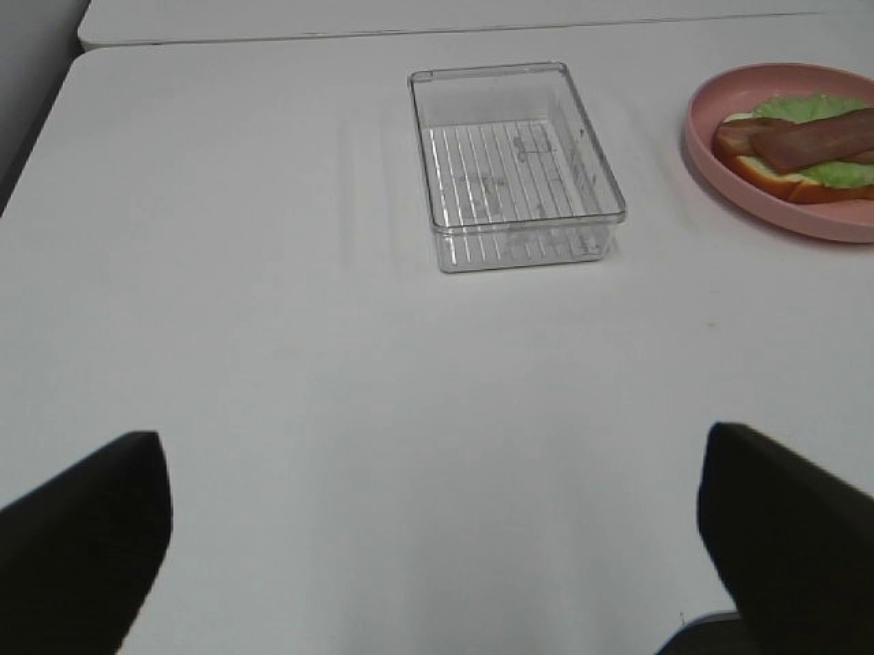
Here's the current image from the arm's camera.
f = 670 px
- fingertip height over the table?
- The fingertips are 241 millimetres off the table.
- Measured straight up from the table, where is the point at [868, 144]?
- The point at [868, 144] is 33 millimetres above the table.
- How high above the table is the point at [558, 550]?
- Measured up from the table, the point at [558, 550] is at 0 millimetres.
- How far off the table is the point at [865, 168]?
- The point at [865, 168] is 26 millimetres above the table.
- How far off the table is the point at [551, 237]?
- Measured up from the table, the point at [551, 237] is at 26 millimetres.
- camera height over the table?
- The lens's height over the table is 354 millimetres.
